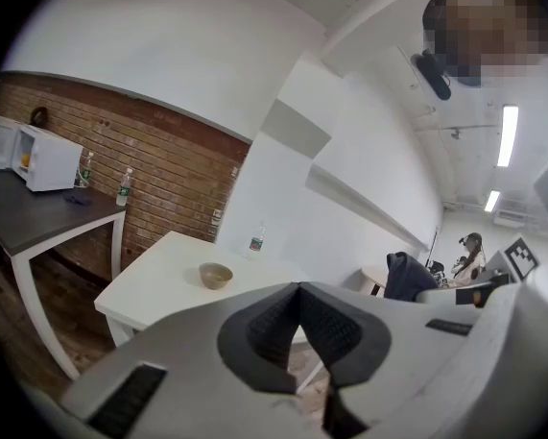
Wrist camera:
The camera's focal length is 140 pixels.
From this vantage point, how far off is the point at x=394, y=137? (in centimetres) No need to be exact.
128 centimetres.
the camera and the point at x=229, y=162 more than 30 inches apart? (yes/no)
Yes.
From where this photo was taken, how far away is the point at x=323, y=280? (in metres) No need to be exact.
Maybe 1.40 metres.
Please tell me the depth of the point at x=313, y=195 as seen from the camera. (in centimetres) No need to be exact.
That's 116 centimetres.
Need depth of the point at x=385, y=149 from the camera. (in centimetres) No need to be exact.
Close to 123 centimetres.
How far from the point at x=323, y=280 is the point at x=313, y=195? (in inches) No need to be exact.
~35 inches
